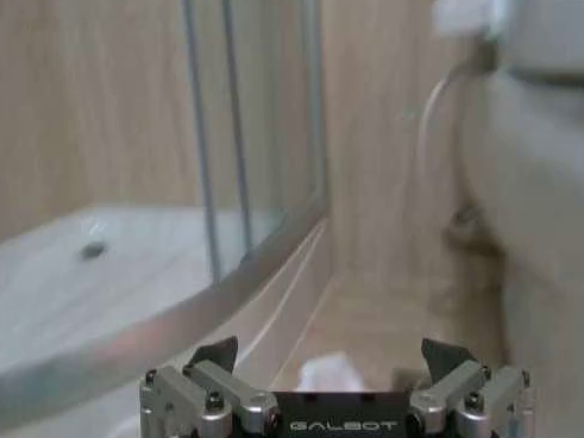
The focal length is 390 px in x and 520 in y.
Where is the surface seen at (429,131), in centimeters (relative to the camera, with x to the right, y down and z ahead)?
(33.4, -15.8, 91.2)

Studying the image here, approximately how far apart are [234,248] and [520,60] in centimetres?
48.6

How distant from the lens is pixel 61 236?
119.6 cm

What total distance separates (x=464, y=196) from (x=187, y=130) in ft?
2.555

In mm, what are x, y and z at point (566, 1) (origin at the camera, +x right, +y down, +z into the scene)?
(240, -142, 322)

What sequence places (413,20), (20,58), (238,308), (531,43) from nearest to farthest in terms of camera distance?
(531,43) < (238,308) < (413,20) < (20,58)

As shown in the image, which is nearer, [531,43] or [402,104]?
[531,43]

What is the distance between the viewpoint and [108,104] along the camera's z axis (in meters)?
1.249

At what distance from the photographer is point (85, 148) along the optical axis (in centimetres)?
132.0

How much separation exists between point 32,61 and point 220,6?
2.795 feet

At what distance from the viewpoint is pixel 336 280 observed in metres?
1.066

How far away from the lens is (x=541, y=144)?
363 mm

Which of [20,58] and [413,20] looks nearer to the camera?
[413,20]

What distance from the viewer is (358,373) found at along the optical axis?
76.5cm

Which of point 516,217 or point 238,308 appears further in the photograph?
point 238,308

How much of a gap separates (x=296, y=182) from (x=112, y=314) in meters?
0.481

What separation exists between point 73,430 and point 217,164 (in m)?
0.359

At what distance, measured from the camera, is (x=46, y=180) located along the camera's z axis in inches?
47.93

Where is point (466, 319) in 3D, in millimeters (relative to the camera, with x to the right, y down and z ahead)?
(407, 175, 869)

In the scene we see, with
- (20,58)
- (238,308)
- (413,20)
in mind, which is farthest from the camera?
(20,58)

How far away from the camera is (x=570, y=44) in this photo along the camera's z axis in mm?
321

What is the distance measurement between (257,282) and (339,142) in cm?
41.5

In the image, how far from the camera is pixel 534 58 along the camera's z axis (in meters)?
0.372
